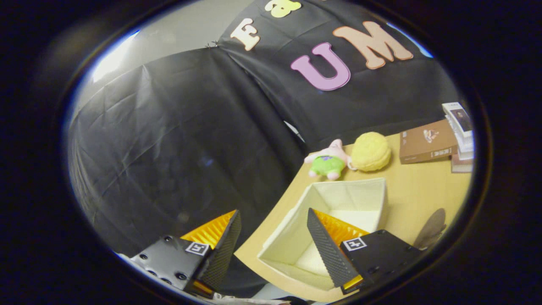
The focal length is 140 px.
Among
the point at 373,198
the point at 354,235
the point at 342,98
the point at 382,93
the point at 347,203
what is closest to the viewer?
the point at 354,235

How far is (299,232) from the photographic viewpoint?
30.5 cm

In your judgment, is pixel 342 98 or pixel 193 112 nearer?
pixel 193 112

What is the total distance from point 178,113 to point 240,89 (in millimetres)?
468

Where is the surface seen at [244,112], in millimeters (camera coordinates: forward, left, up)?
(777, 184, 311)

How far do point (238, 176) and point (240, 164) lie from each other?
6.7cm

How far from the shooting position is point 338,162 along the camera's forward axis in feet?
1.714

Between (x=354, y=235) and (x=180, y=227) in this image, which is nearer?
(x=354, y=235)

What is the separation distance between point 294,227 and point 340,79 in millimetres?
850

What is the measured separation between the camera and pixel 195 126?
600mm

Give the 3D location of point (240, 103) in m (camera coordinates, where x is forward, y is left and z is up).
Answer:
(0.774, 0.212, 0.385)

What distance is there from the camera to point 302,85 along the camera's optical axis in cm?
79.5

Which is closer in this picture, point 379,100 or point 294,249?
point 294,249

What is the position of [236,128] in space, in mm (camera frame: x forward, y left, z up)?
(738, 213, 187)

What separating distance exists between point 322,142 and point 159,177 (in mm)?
1091

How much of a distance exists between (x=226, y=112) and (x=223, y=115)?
1.35 inches

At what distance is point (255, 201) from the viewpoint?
2.327 ft

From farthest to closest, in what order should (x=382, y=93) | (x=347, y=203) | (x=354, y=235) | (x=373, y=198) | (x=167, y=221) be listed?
(x=382, y=93) → (x=167, y=221) → (x=347, y=203) → (x=373, y=198) → (x=354, y=235)

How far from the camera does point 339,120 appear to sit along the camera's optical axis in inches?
32.53

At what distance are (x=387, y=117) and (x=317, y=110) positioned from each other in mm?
479

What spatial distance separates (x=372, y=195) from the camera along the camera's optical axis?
0.272 m

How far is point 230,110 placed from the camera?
0.735 meters

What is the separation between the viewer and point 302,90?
82.6 cm
